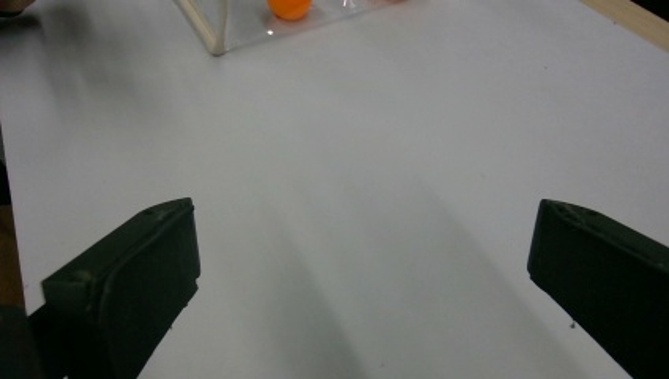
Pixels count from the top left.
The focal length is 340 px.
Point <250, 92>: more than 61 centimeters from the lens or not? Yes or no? no
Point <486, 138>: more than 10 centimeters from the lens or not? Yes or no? yes
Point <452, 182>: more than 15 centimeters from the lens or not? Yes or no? yes
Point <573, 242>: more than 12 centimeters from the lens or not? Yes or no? no
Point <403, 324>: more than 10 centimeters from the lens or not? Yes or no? yes
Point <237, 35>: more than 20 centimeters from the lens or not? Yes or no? yes
